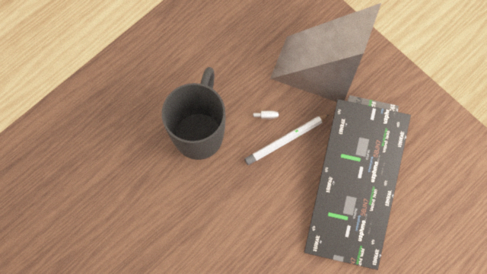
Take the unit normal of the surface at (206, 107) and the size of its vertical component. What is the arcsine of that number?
Roughly 5 degrees
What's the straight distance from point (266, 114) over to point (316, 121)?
Roughly 67 mm
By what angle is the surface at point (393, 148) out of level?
Roughly 15 degrees
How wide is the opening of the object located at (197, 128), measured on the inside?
Roughly 73 mm
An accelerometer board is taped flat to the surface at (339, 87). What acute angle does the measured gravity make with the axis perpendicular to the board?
Roughly 90 degrees
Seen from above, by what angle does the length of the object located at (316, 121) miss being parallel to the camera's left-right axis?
Roughly 31 degrees
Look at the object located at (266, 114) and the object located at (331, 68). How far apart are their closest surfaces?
Roughly 44 mm
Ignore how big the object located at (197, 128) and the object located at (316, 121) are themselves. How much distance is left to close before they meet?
Roughly 36 mm
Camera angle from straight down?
Roughly 18 degrees
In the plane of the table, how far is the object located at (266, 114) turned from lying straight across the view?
Roughly 1 degree
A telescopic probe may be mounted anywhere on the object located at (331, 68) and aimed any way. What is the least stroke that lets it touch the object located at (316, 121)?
Roughly 23 mm
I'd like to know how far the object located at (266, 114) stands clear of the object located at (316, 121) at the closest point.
Roughly 26 mm
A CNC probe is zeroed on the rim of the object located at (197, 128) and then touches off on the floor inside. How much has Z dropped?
Roughly 90 mm
